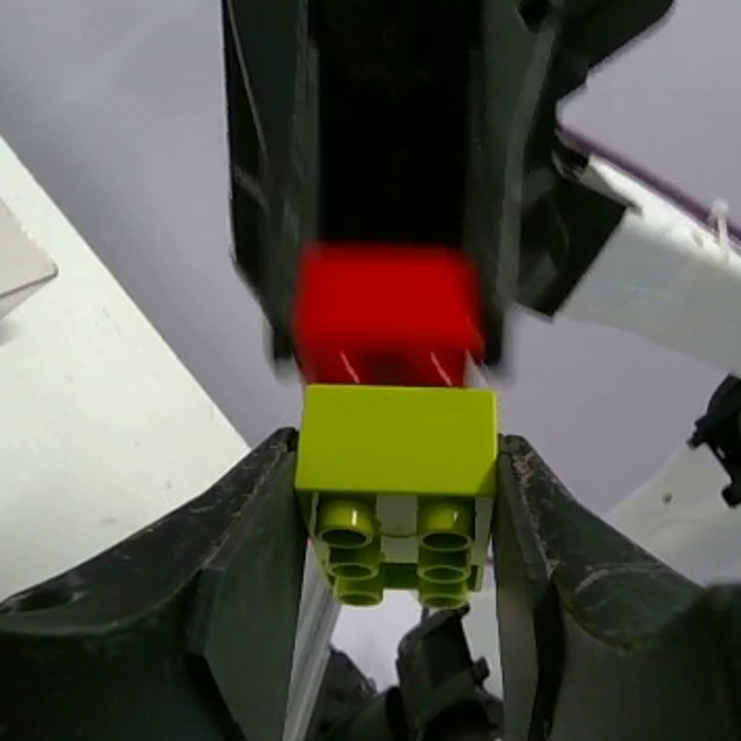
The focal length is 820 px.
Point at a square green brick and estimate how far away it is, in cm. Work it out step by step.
Pixel: (415, 442)
Endpoints: (299, 437), (498, 443)
Size in pixels = √((498 − 299)² + (443 − 437)²) = 199 px
Real size ≈ 3.2 cm
Depth = focal length × real size / size in pixels = 820 × 3.2 / 199 = 13.2 cm
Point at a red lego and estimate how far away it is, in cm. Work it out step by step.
Pixel: (384, 312)
Endpoints: (296, 316), (478, 316)
Size in pixels = 478 − 296 = 182 px
Real size ≈ 3.2 cm
Depth = focal length × real size / size in pixels = 820 × 3.2 / 182 = 14.4 cm
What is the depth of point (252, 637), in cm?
9.6
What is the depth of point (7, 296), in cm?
48.4
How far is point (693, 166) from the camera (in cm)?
70.8
